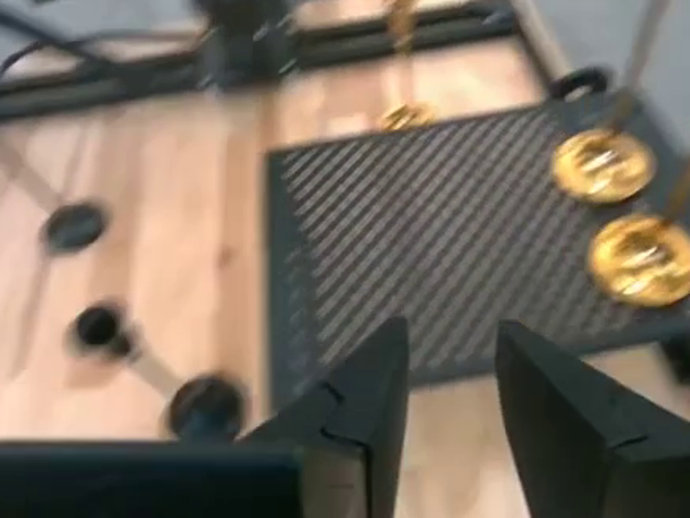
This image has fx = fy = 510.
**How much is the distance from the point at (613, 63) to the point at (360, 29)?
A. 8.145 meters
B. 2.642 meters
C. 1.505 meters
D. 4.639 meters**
C. 1.505 meters

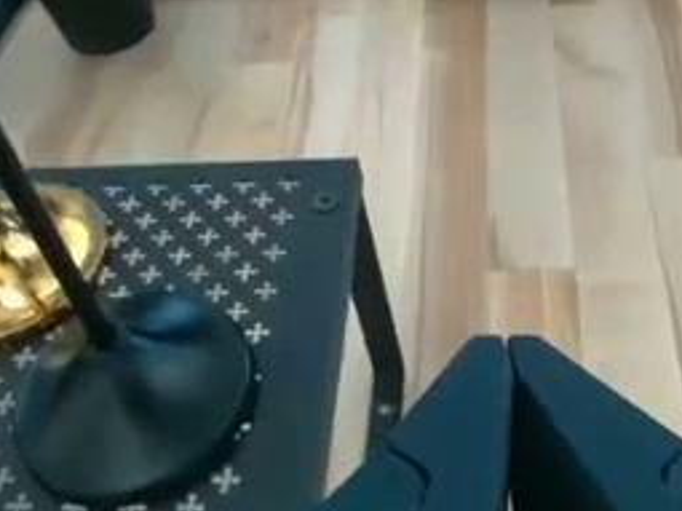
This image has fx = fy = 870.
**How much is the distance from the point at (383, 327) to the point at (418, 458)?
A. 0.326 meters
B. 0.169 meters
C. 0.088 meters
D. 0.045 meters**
A. 0.326 meters

